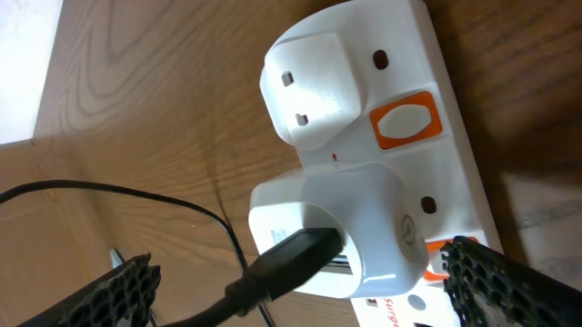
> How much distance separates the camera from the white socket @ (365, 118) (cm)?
10.9 centimetres
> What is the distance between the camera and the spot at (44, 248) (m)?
0.947 metres
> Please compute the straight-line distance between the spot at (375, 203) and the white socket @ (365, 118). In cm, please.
3.5 centimetres
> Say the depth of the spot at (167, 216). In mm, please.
341 millimetres
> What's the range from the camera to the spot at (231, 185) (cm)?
23.2 centimetres
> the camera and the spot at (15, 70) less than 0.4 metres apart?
nope
